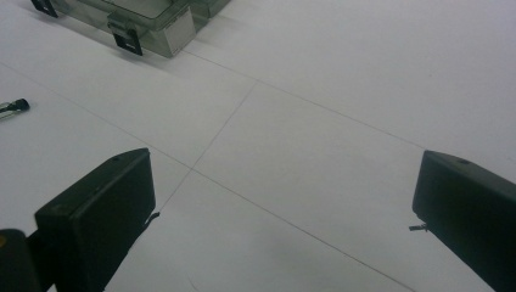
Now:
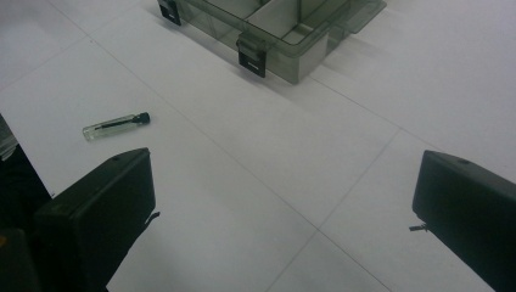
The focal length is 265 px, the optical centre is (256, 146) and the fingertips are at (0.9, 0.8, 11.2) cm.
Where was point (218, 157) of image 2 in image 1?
[101, 127]
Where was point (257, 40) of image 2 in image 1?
[125, 20]
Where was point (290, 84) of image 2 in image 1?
[166, 58]
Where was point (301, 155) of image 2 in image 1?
[176, 113]
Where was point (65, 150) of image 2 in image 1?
out of view
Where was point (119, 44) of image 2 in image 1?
out of view
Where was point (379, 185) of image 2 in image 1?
[241, 126]
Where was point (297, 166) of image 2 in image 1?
[173, 123]
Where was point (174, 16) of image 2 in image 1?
[48, 8]
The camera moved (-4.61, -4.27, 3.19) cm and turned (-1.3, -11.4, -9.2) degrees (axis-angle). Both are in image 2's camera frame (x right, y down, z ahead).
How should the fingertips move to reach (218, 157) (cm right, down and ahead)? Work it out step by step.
In image 1: (101, 127)
Lens distortion: small
With the camera's turn undone = (101, 127) rotated by (1.3, 11.4, 9.2) degrees = (170, 104)
Shift in y = 104 - 157 = -53 px
Pixels from centre = 104 - 146 = -42 px
Depth = (focal length · move down - pixels from centre · move ahead) / shift = (265 · (-4.27) - (-42) · 3.19) / (-53) = (-1131.55 - (-133.98)) / (-53) = -997.57 / (-53) = 18.8 cm
Right of the camera = (x - centre x) · depth / focal length = (218 - 256) · 18.8 / 265 = -2.7 cm
Down from the camera = (y - centre y) · depth / focal length = (157 - 146) · 18.8 / 265 = 0.8 cm
From the fingertips = (right, down, depth) - fingertips = (-2.7, 0.8, 18.8) - (0.9, 0.8, 11.2) = (-3.6, 0.0, 7.6) cm
Would the fingertips close on that exact spot? no
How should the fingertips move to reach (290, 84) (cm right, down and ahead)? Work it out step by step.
In image 1: (166, 58)
Lens distortion: small
With the camera's turn undone = (166, 58) rotated by (1.3, 11.4, 9.2) degrees = (236, 46)
Shift in x = 236 - 290 = -54 px
Pixels from centre = 236 - 256 = -20 px
Depth = (focal length · move right - pixels from centre · move ahead) / shift = (265 · (-4.61) - (-20) · 3.19) / (-54) = (-1221.65 - (-63.8)) / (-54) = -1157.85 / (-54) = 21.4 cm
Right of the camera = (x - centre x) · depth / focal length = (290 - 256) · 21.4 / 265 = 2.7 cm
Down from the camera = (y - centre y) · depth / focal length = (84 - 146) · 21.4 / 265 = -5.0 cm
From the fingertips = (right, down, depth) - fingertips = (2.7, -5.0, 21.4) - (0.9, 0.8, 11.2) = (1.8, -5.8, 10.2) cm
Would the fingertips close on that exact spot? no
